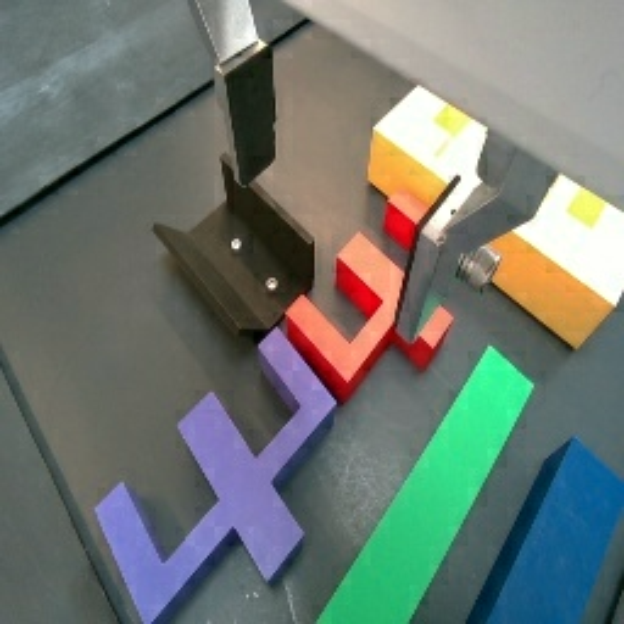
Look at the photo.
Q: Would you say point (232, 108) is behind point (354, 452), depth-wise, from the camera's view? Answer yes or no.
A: no
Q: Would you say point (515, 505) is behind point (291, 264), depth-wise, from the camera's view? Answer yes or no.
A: no
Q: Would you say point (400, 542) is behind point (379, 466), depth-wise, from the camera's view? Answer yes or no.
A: no
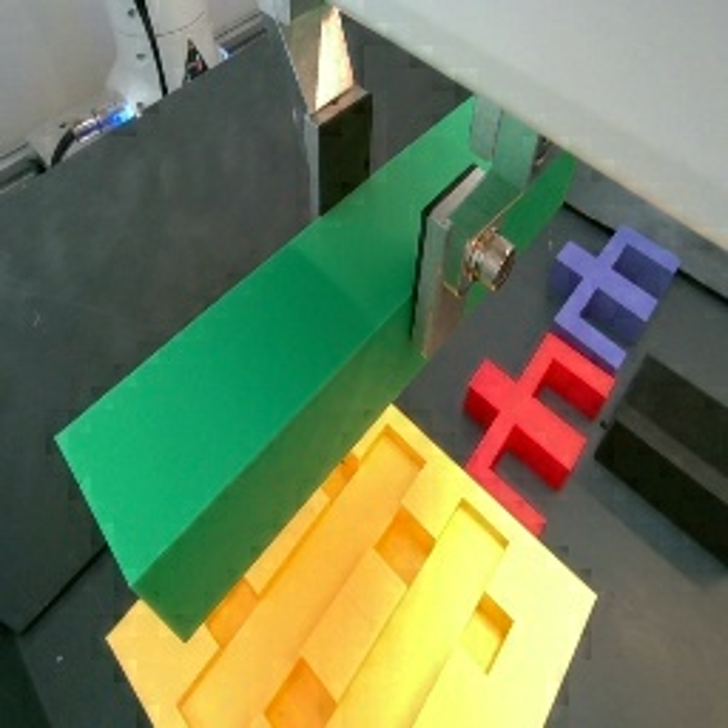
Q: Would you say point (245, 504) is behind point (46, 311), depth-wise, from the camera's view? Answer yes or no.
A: no
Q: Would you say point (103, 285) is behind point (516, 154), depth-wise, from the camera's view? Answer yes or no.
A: yes
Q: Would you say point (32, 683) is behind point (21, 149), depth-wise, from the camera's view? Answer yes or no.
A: no
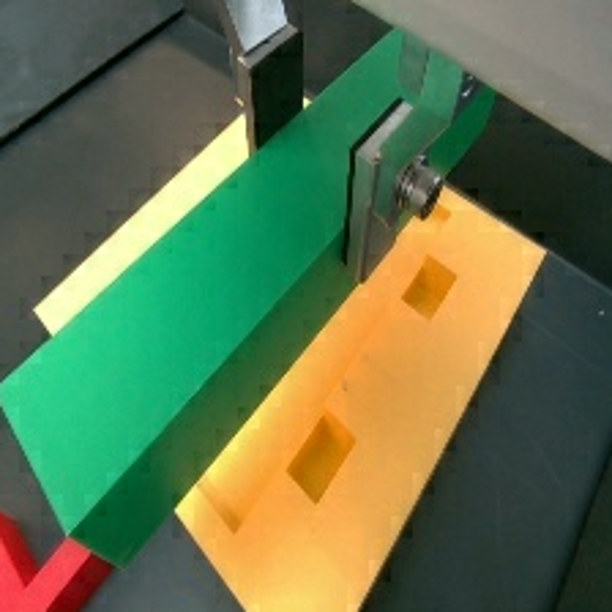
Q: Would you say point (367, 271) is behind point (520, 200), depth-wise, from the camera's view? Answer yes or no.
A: no
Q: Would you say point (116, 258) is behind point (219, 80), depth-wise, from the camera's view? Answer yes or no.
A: no
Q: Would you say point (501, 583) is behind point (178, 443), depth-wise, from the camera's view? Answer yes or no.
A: yes
